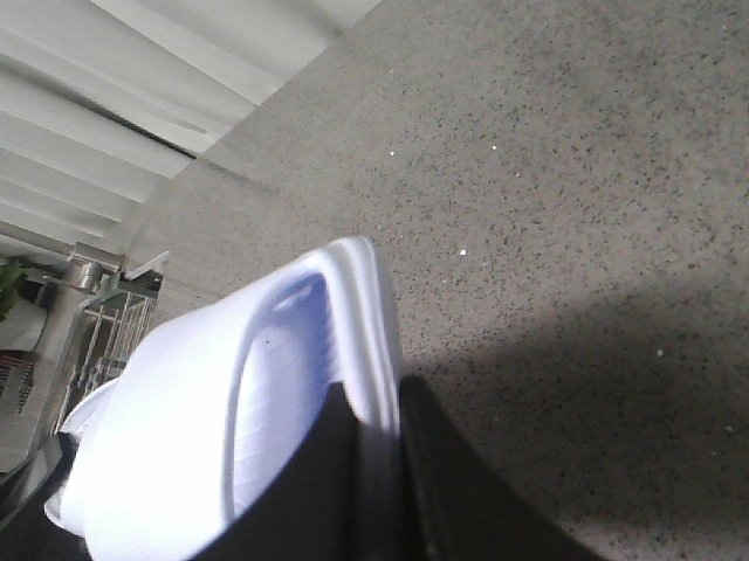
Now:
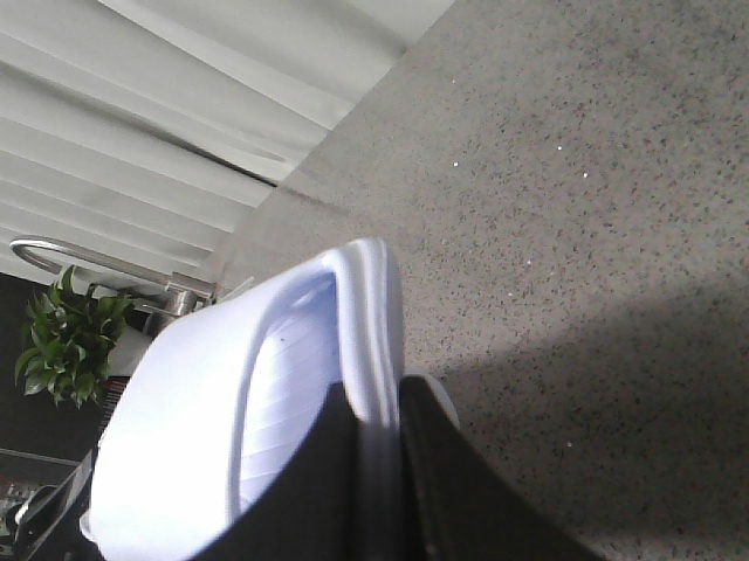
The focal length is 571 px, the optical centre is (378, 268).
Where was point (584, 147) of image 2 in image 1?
[517, 149]
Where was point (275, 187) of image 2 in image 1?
[194, 159]
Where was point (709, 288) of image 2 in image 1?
[624, 283]
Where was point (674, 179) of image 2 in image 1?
[597, 185]
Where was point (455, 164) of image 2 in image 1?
[392, 153]
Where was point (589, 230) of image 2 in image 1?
[519, 226]
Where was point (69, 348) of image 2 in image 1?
out of view
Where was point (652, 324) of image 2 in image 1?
[574, 313]
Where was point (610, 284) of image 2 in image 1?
[537, 276]
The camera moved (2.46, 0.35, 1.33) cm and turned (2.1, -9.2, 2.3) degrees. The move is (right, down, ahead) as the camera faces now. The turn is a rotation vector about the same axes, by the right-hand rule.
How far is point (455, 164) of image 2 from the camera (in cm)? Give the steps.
Match in image 1: (392, 153)
Lens distortion: small
With the camera's turn undone = (392, 153) rotated by (-2.1, 9.2, -2.3) degrees = (480, 171)
Shift in x = 480 - 455 = 25 px
Pixels from centre = 480 - 378 = 102 px
Depth = (focal length * move right - pixels from centre * move ahead) / shift = (571 * 2.46 - 102 * 1.33) / 25 = (1404.66 - 135.66) / 25 = 1269 / 25 = 50.8 cm
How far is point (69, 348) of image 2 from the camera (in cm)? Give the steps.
Match in image 1: out of view, so can't triangulate
Depth by eye ~ 167.3 cm
